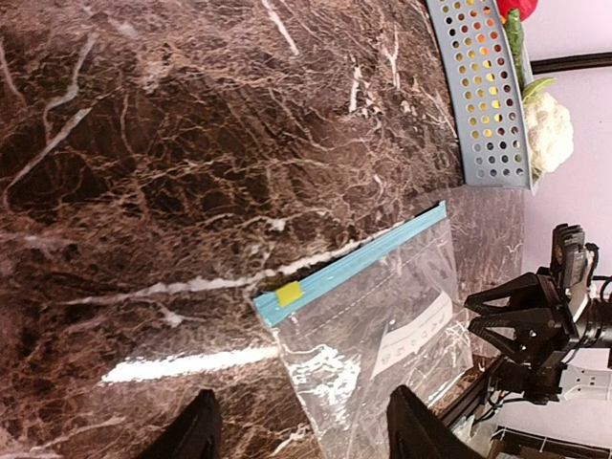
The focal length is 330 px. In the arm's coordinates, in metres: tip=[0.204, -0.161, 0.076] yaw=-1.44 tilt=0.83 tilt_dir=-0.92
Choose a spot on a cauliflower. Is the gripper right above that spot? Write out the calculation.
Cauliflower: pixel (547, 117)
Going straight down, the gripper lands at: (204, 344)
Gap right in the image ~ 0.403 m
Gap up in the image ~ 0.184 m
Image right, in the arm's axes = (cos(yaw), sin(yaw)) = (cos(-1.44), sin(-1.44)) = (0.130, -0.991)
Image up, in the arm's axes = (-sin(yaw), cos(yaw)) = (0.991, 0.130)
Move = gap right * image right + gap up * image up = 0.403 * (0.130, -0.991) + 0.184 * (0.991, 0.130) = (0.235, -0.375) m
Target = tip + move = (0.204, -0.161) + (0.235, -0.375) = (0.439, -0.536) m
Distance to move = sqrt(0.235**2 + (-0.375)**2) = 0.443 m
Lined up (within 0.02 m)? 0.443 >= 0.02, so no
